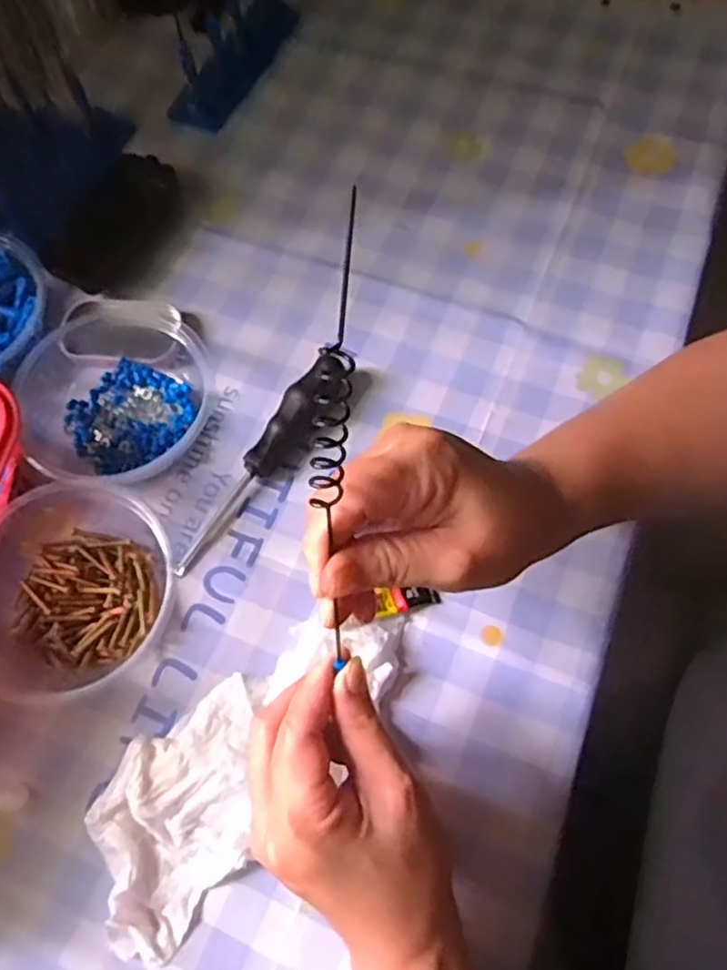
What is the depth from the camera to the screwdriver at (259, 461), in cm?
41.9
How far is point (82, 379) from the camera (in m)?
0.42
